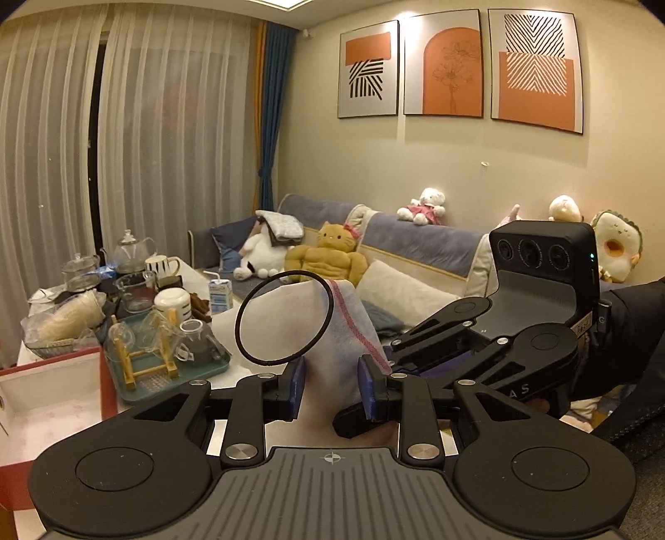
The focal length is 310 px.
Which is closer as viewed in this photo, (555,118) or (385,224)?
(555,118)

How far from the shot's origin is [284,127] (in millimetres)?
2459

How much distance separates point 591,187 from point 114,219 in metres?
2.890

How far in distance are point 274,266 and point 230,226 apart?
496mm

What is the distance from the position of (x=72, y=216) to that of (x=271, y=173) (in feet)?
5.548

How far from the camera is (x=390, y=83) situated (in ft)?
5.585

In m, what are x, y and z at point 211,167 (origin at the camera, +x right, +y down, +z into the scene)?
(-0.941, -0.950, 2.158)

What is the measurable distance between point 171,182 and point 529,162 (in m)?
2.319

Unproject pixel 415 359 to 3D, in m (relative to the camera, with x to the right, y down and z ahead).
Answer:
(0.059, 0.051, 0.215)

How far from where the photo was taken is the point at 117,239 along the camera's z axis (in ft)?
5.892

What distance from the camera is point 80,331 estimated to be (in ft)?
1.936

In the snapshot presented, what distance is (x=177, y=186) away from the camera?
79.24 inches

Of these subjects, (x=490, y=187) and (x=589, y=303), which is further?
(x=490, y=187)

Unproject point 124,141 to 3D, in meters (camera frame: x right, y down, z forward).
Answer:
(-1.418, -1.009, 1.594)

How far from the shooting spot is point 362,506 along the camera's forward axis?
0.044 metres

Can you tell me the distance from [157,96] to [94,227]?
1.017 m

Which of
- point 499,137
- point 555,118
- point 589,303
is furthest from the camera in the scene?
point 499,137

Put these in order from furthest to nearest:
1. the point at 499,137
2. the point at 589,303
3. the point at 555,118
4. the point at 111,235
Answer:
the point at 111,235 → the point at 499,137 → the point at 555,118 → the point at 589,303

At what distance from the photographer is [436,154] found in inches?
65.92

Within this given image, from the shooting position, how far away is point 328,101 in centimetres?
208.7

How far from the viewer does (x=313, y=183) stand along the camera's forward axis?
239.8cm

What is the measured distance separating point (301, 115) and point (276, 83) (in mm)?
382

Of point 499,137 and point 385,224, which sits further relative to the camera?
point 385,224
